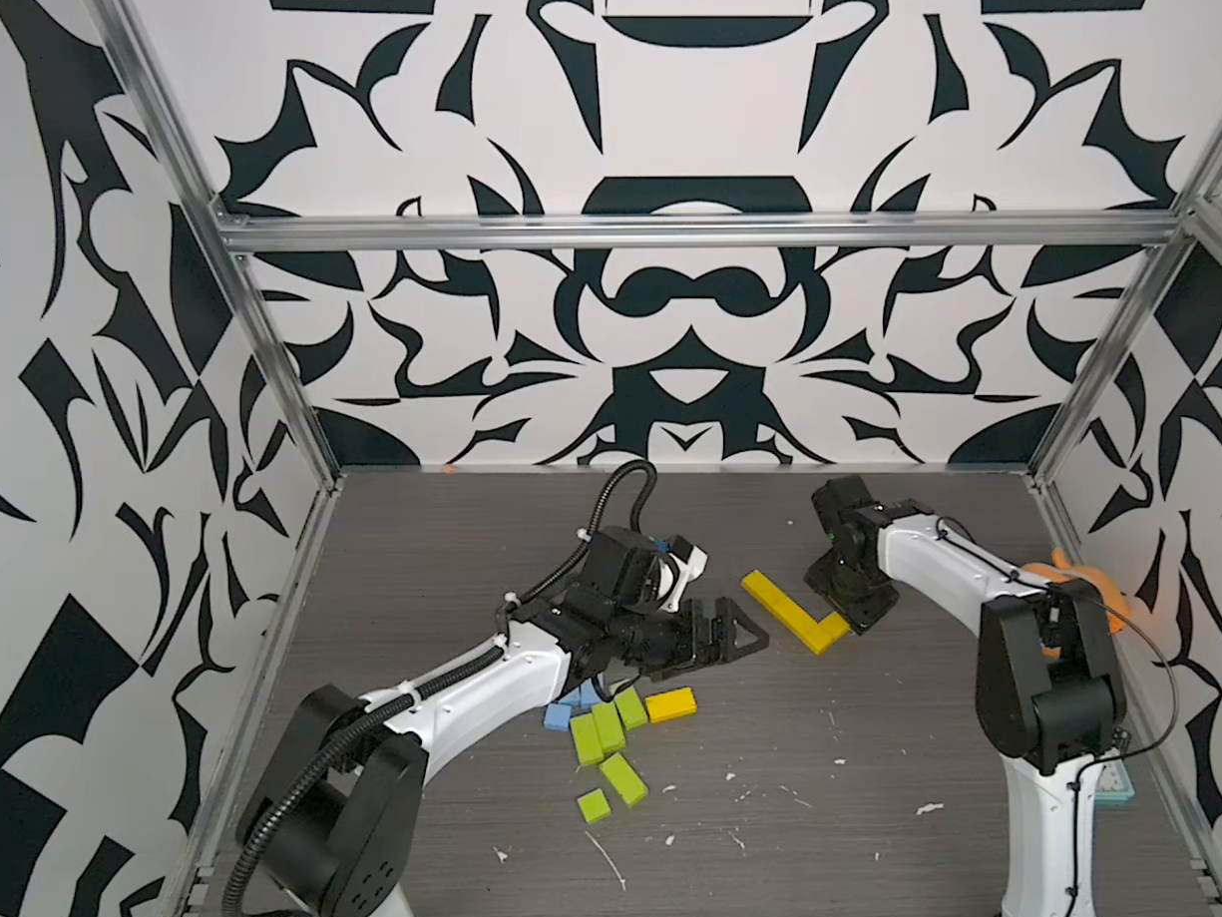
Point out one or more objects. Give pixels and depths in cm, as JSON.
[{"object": "green block", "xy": [616, 770], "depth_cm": 90.2}, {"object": "yellow block", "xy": [661, 707], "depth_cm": 95.7}, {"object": "green block upright pair", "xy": [596, 734], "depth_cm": 93.1}, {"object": "small green cube", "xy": [593, 803], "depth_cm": 88.0}]
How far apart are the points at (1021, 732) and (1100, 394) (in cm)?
76.4
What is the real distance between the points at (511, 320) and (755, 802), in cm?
71.9
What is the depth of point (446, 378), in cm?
113.8
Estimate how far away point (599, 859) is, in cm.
85.4
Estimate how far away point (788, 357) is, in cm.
111.6
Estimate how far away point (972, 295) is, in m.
1.034
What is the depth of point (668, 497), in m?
1.218
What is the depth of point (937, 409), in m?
1.189
